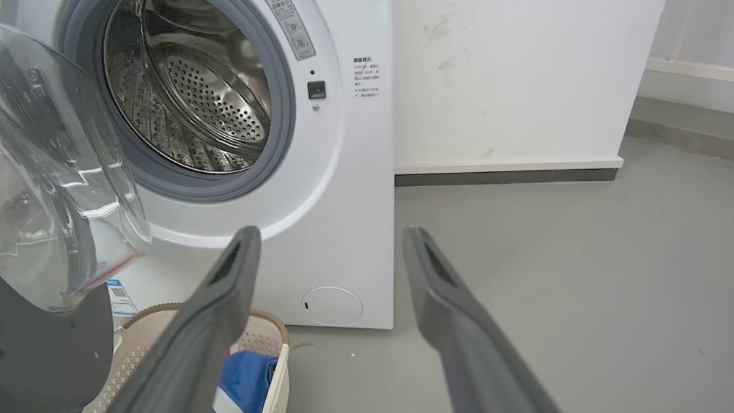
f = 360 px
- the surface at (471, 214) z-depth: 41.2 inches
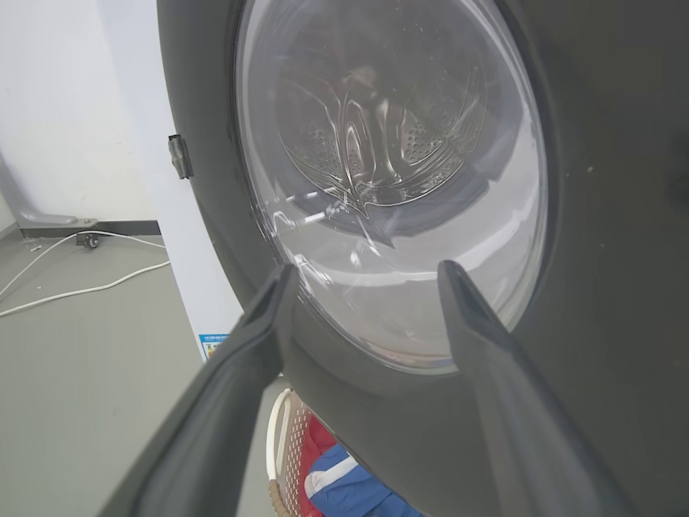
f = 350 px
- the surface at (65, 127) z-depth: 37.5 inches
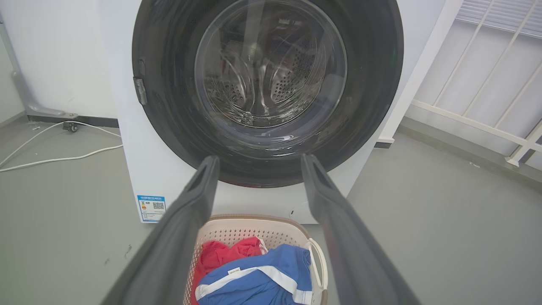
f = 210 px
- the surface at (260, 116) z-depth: 19.7 inches
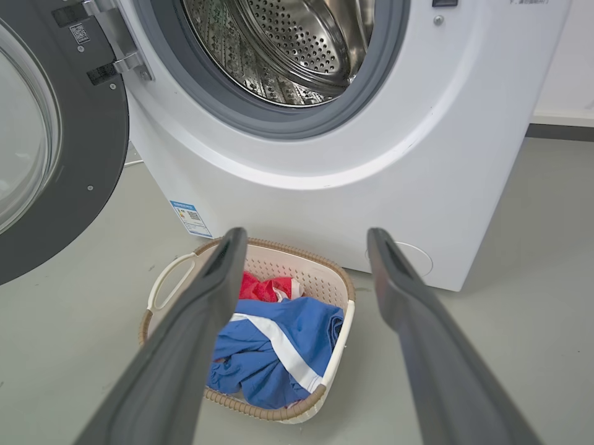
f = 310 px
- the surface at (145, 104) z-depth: 19.3 inches
